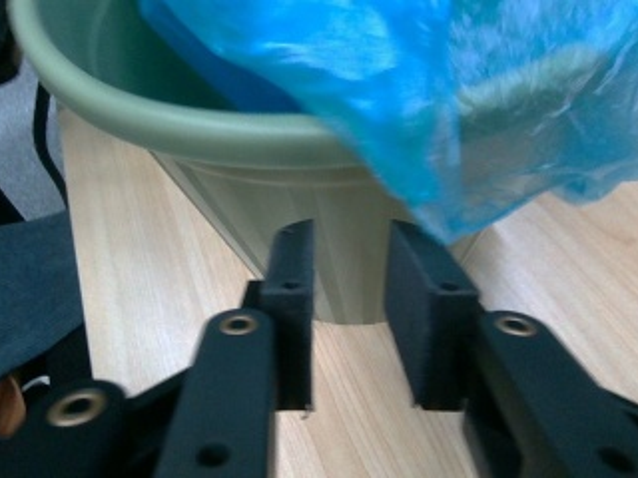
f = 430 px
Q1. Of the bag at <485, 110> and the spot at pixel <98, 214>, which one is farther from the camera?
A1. spot at pixel <98, 214>

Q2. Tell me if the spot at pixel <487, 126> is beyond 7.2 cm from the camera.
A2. Yes.

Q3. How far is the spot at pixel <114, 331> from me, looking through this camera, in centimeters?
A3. 28.9

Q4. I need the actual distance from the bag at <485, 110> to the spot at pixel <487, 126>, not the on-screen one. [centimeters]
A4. 0.4

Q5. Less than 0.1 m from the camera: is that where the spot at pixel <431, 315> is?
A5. Yes.

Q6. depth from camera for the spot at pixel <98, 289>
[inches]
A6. 12.1

